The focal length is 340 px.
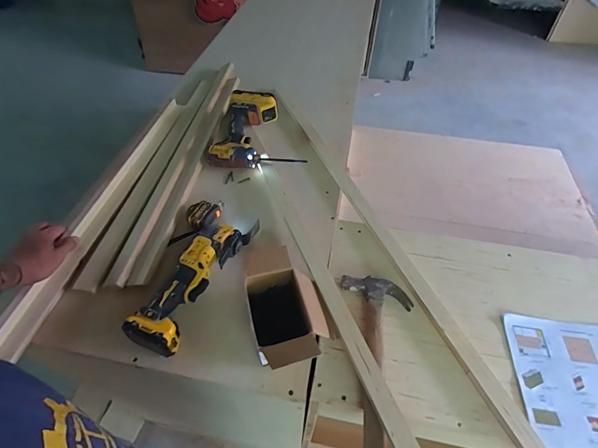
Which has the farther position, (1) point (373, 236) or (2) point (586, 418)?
(1) point (373, 236)

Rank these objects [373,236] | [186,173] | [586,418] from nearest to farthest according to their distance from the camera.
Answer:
1. [586,418]
2. [373,236]
3. [186,173]

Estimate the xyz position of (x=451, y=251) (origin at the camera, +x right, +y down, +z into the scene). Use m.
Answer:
(0.323, 0.058, 0.722)

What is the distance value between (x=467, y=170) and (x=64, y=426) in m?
2.236

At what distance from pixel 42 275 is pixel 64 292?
0.163 feet

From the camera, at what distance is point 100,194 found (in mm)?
792

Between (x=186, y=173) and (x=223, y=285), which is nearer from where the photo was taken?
(x=223, y=285)

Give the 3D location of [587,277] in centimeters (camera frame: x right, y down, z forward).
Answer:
(57.1, 10.6, 67.2)

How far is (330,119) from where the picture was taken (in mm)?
1091

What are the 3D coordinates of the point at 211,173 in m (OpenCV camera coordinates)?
(-0.218, -0.127, 0.852)

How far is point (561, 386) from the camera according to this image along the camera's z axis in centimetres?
54.6

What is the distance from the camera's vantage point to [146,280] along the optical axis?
63.7 centimetres

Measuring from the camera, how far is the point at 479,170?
2.057 meters

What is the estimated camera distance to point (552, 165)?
2.042 metres

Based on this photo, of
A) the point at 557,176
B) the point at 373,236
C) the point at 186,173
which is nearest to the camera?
the point at 373,236

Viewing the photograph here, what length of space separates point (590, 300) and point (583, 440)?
258 mm

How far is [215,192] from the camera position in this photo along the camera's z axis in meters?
0.809

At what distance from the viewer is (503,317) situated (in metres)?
0.618

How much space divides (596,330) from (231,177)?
802 millimetres

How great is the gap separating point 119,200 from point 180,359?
0.413m

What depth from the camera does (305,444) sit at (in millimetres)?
930

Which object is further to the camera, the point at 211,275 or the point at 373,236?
the point at 373,236

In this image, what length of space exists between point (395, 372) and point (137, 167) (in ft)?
2.411
